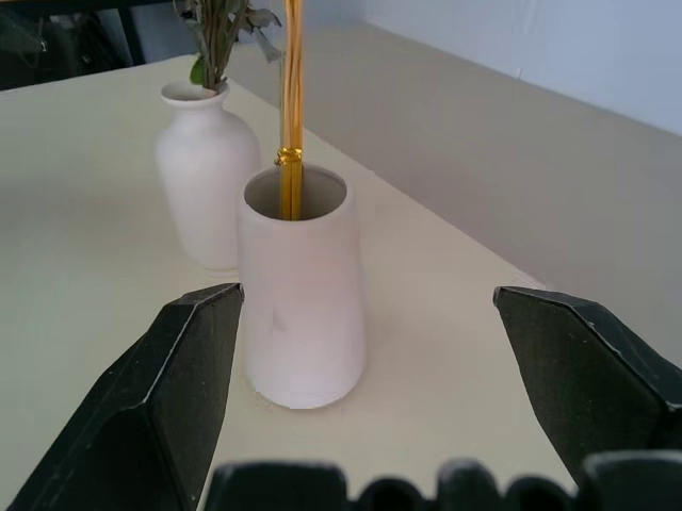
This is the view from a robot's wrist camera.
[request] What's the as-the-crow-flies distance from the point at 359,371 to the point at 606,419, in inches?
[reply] approx 8.0 in
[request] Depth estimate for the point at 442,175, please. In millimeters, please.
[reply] Around 462 mm.
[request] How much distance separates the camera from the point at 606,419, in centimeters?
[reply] 6.7 cm or so.
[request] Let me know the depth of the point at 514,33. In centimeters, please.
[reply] I'd estimate 63.6 cm.
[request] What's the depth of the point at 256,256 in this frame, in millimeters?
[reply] Roughly 187 mm.
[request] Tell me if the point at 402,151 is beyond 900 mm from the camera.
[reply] No
